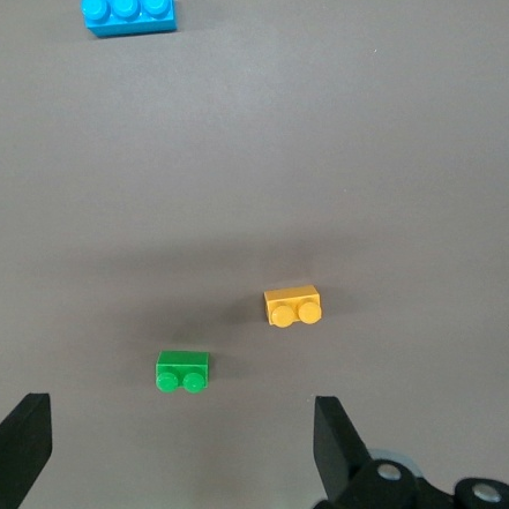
the blue brick @ column 125, row 12 in-plane fingertip correction: left 8 cm / up 27 cm
L/R offset from the jaws to the yellow block: right 10 cm
the green brick @ column 179, row 369 forward separation from the jaw tips along the gripper's axis: 37 cm
fingertip-to-green brick @ column 179, row 369 lateral offset: left 3 cm
